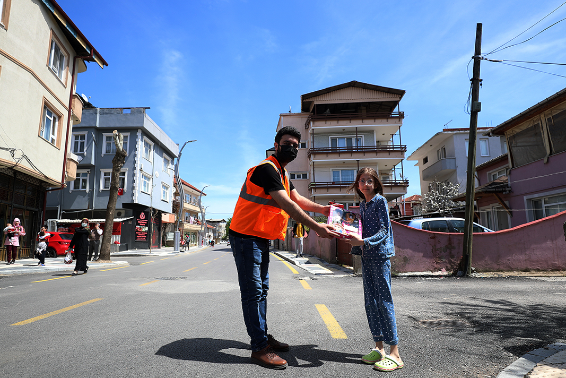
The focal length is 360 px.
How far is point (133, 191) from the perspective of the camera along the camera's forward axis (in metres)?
30.9

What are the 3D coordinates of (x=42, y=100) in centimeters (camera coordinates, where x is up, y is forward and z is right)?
(380, 1540, -1033)

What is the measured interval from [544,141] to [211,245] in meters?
58.2

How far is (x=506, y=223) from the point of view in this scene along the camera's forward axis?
19.3 metres

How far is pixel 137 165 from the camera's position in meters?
31.5

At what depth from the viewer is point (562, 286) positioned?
8.19 metres

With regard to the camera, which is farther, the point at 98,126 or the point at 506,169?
the point at 98,126

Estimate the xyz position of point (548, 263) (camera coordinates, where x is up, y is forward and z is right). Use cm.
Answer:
(-215, 1057, 763)

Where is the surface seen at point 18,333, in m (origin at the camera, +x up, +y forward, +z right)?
(-1.58, 3.87, -2.89)

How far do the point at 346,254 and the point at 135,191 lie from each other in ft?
74.6

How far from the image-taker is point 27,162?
1419 cm

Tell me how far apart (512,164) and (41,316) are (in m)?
20.0

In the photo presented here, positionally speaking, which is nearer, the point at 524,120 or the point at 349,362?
the point at 349,362

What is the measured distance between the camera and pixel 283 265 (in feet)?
51.2

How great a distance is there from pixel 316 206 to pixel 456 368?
1865 millimetres

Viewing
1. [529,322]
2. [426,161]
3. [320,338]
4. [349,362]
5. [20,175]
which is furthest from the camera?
[426,161]

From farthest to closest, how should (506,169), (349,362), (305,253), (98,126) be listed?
1. (98,126)
2. (305,253)
3. (506,169)
4. (349,362)

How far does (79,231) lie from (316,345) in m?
10.7

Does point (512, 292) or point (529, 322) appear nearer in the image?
point (529, 322)

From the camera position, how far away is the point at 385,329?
3.15 m

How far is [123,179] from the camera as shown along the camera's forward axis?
102 ft

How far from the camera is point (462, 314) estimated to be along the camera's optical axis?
16.9 ft

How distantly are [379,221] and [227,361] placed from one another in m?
1.84
